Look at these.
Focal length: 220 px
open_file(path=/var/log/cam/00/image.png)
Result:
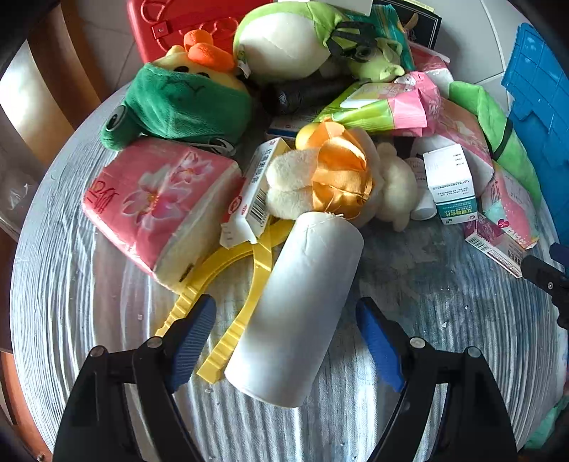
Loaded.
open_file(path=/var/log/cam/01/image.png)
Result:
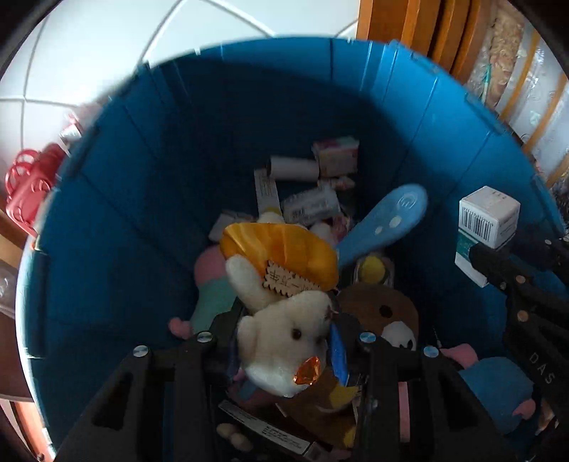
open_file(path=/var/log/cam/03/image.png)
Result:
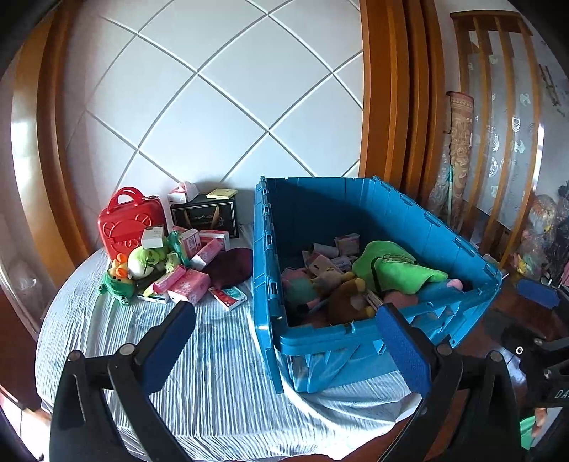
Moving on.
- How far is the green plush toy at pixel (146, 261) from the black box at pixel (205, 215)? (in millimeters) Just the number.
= 325
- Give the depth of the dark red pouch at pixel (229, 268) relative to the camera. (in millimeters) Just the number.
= 705
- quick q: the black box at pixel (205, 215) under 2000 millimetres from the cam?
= Yes
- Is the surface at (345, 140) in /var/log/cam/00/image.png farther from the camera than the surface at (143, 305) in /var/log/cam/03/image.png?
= No
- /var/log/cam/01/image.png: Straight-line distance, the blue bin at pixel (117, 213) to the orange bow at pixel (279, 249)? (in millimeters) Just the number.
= 141
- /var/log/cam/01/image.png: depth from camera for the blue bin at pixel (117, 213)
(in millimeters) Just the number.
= 142
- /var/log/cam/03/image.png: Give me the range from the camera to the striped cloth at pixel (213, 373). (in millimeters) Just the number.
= 416
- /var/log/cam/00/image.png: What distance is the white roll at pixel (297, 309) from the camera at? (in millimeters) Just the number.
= 95
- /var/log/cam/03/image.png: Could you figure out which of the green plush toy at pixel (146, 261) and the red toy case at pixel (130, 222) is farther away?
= red toy case
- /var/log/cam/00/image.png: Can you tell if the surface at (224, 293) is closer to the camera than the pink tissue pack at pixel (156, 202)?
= No
